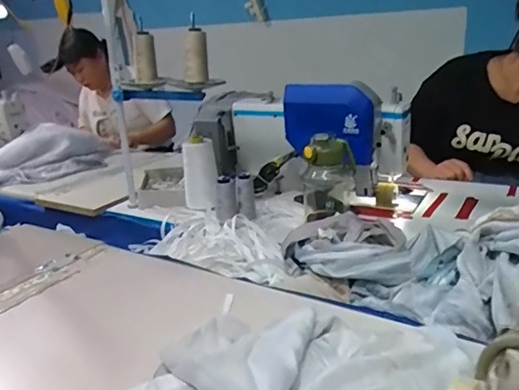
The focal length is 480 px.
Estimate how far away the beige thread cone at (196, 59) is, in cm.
96.5
